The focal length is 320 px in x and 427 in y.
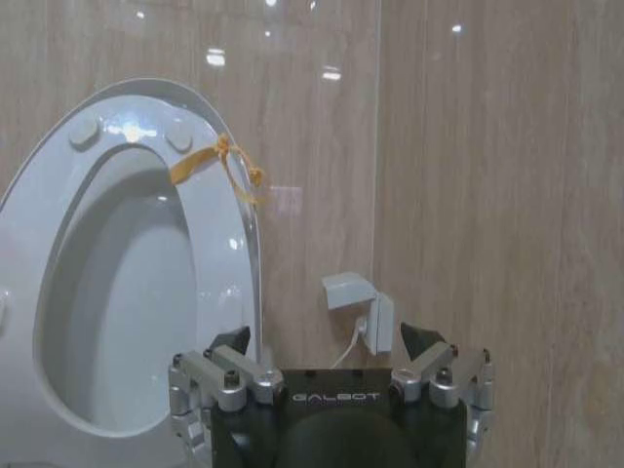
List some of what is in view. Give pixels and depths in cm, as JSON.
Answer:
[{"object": "lid", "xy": [117, 293], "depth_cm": 50.6}]

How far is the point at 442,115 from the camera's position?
20.89 inches

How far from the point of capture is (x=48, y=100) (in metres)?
0.710

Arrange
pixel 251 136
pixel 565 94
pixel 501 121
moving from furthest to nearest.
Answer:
pixel 251 136 → pixel 501 121 → pixel 565 94

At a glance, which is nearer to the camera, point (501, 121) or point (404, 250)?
point (501, 121)

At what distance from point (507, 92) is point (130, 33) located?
80.5 cm

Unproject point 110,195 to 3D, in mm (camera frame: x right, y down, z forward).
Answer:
(-319, -49, 484)

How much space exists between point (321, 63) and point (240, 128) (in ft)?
0.810

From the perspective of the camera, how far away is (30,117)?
702 millimetres

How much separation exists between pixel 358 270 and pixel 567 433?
555 mm

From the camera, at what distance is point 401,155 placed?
27.03 inches

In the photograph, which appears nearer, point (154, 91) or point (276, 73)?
point (154, 91)

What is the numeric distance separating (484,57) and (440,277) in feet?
0.824

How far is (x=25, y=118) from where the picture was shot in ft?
2.297

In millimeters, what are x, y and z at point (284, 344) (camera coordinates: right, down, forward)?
(-82, 206, 804)

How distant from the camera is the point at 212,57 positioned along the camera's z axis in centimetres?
78.1

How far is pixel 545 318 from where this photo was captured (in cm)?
31.9

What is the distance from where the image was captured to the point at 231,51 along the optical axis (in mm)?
789
